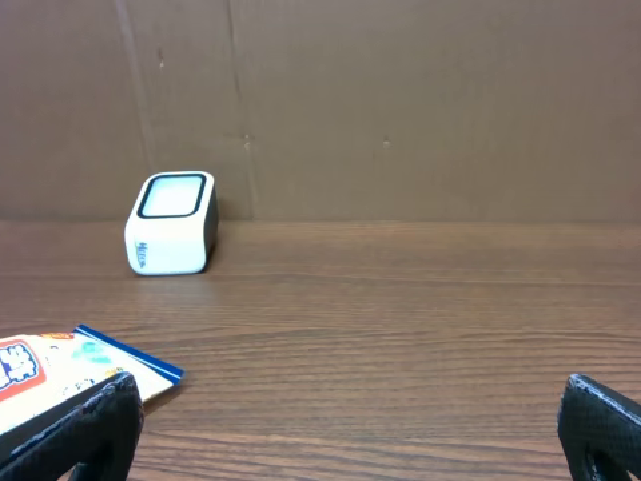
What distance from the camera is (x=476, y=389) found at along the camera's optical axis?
0.330m

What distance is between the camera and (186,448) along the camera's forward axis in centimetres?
30.0

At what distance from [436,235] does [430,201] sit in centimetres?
6.3

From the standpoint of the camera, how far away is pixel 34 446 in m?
0.067

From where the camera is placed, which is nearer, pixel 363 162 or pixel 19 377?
pixel 19 377

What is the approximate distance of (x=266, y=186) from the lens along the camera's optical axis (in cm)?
63.8

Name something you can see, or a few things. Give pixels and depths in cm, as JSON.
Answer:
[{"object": "scanner", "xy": [171, 223], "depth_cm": 50.1}, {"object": "yellow-blue packet", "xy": [16, 374], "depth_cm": 30.4}]

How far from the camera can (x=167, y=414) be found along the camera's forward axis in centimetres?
32.8

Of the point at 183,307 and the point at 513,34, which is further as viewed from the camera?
the point at 513,34

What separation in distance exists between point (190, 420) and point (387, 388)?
0.150 meters

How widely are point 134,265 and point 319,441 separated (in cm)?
32.1

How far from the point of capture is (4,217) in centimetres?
71.6

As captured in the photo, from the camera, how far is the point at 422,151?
587 mm

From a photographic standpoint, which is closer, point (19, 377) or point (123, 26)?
point (19, 377)

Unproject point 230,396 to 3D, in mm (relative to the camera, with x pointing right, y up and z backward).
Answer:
(-69, -121, -342)

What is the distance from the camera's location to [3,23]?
1.913 feet

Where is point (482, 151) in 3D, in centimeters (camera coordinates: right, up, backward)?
(22.2, 12.1, -57.7)

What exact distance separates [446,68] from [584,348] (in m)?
0.364
